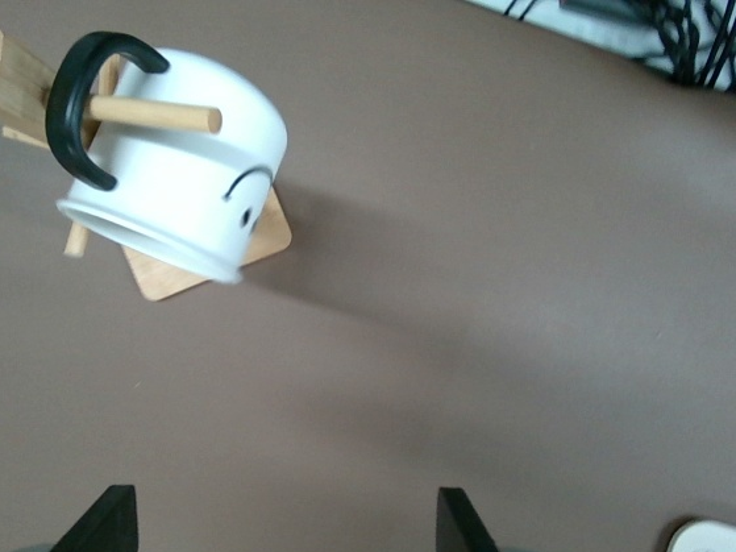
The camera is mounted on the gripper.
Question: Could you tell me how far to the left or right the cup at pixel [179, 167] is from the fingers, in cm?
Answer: left: 4.9

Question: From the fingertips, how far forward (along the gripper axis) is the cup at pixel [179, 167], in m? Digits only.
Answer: 0.064

